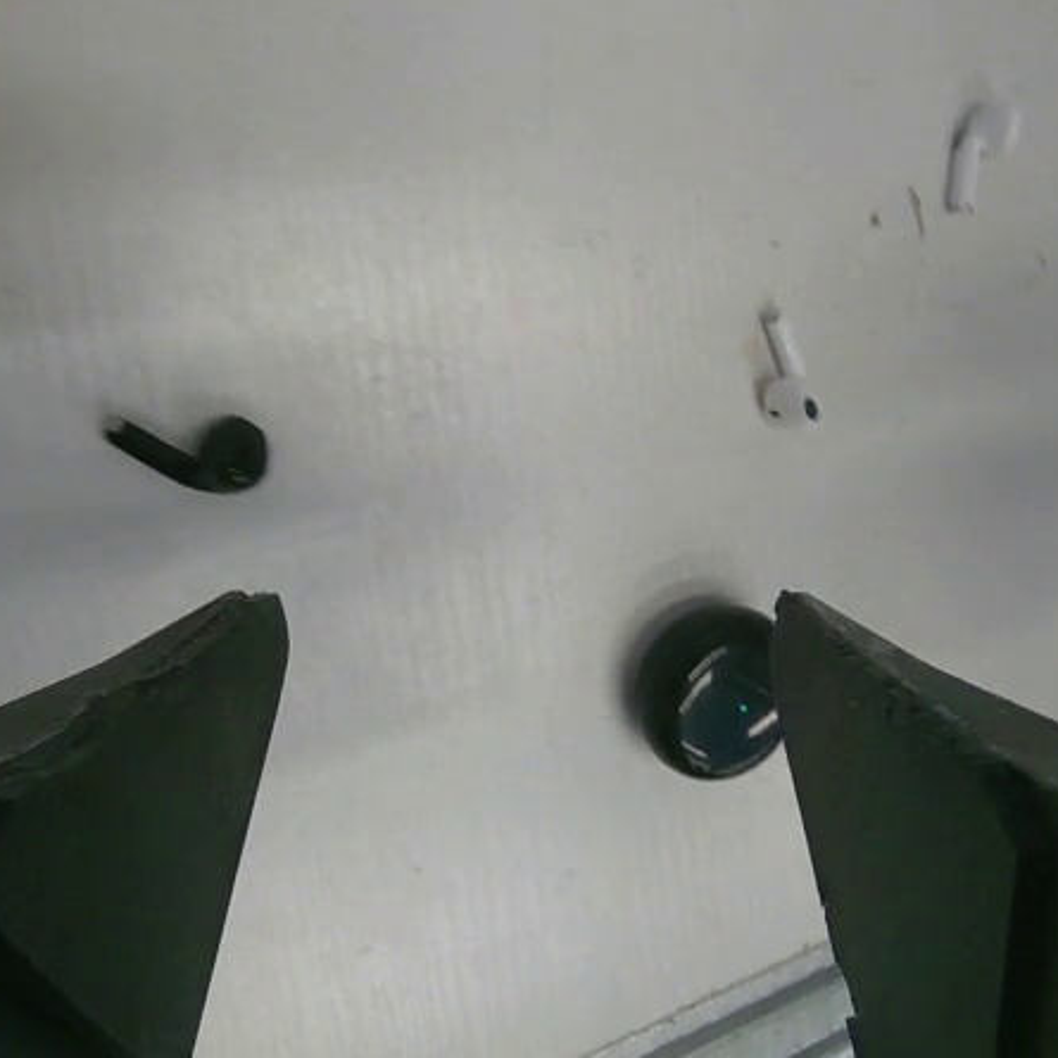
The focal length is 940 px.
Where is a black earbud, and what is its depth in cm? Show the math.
Position in the image: (227, 464)
Endpoints: (129, 455), (267, 455)
Span in pixels = 267 - 129 = 138 px
Actual span: about 2.8 cm
Depth = focal length * actual span / span in pixels = 940 * 2.8 / 138 = 19.1 cm
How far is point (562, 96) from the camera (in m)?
0.218
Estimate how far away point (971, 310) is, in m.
0.285
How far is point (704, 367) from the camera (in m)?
0.249
